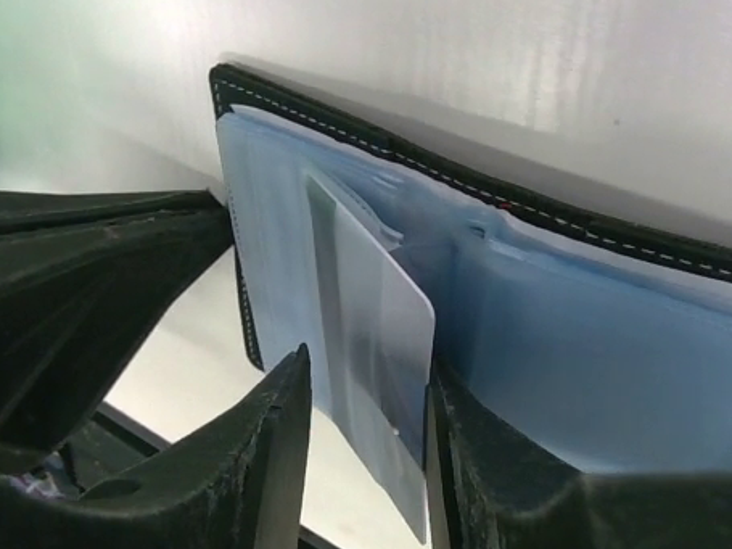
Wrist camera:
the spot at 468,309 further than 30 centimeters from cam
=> No
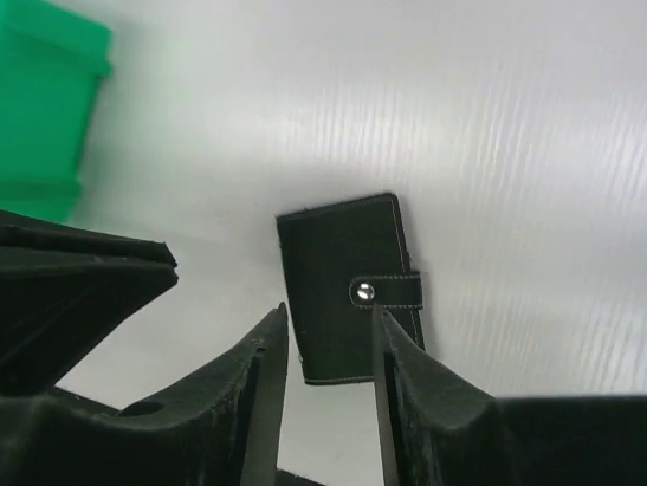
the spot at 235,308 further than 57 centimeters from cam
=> No
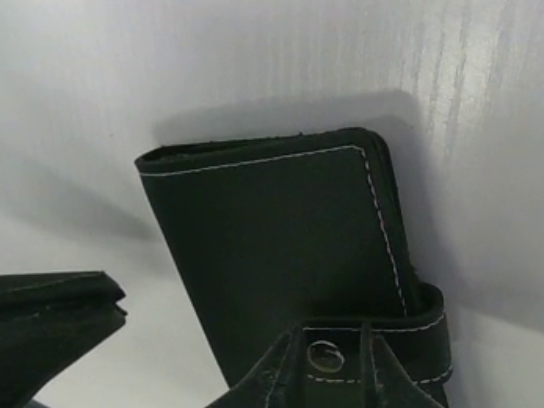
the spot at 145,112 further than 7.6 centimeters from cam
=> Yes
